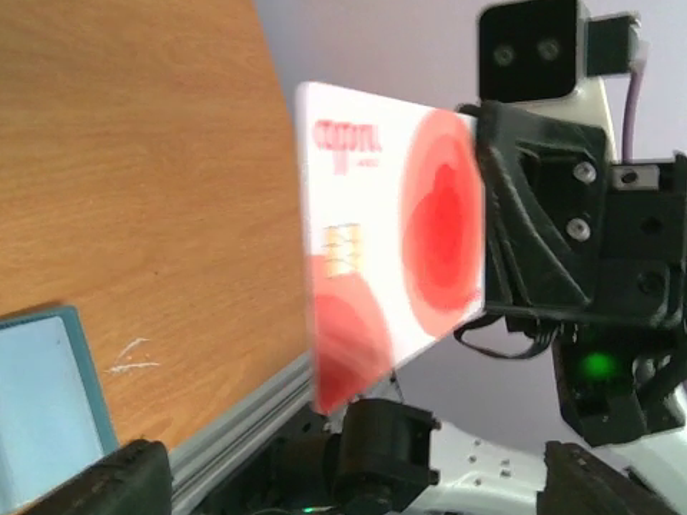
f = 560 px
Q1. which is deeper the spot at (183, 57) or the spot at (431, 180)
A1. spot at (183, 57)

Q2. Quick one: depth of the spot at (647, 239) in centimeters? A rough figure will do. Digits only.
A2. 20

Q3. Tell me which of the spot at (249, 100) and the spot at (593, 155) sits nearer to the lens.
A3. spot at (593, 155)

Q4. Okay, how far behind the spot at (47, 202) does the spot at (158, 296) sit in centimeters? A rough figure will do. Digits only.
A4. 7

Q5. Estimate the distance that separates the spot at (431, 180) and the spot at (158, 296). [centimeters] A rough figure will do. Digits only.
A5. 37

Q6. What is the true 3D distance from the spot at (593, 155) to the spot at (47, 202) in centimeters? A rough figure will do. Digits only.
A6. 34

